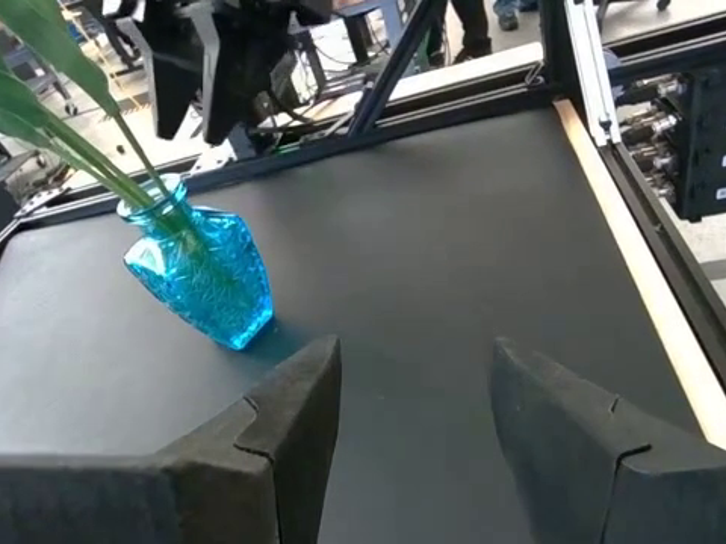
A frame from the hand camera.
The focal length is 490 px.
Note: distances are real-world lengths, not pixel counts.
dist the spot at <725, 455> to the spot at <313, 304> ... 333 mm
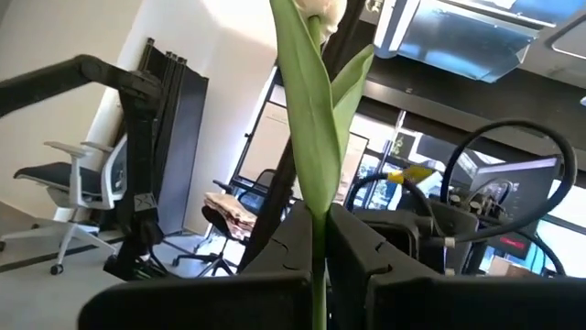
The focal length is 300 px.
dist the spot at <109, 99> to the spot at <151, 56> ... 521 mm
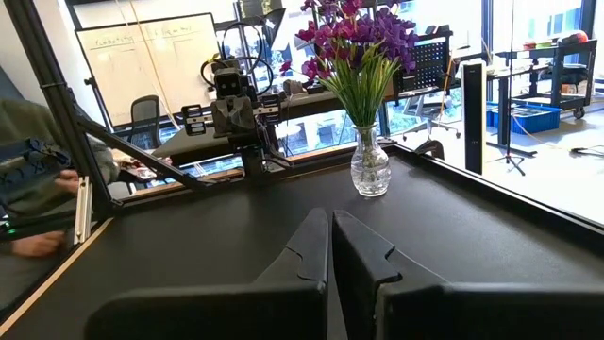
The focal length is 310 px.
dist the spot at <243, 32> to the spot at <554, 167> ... 3172 mm
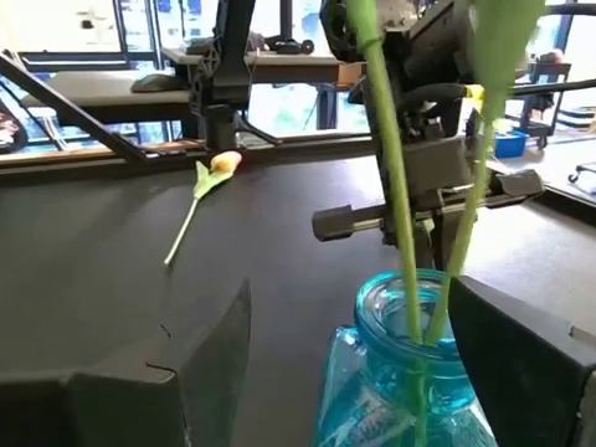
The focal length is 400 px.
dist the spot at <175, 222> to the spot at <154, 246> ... 56 mm
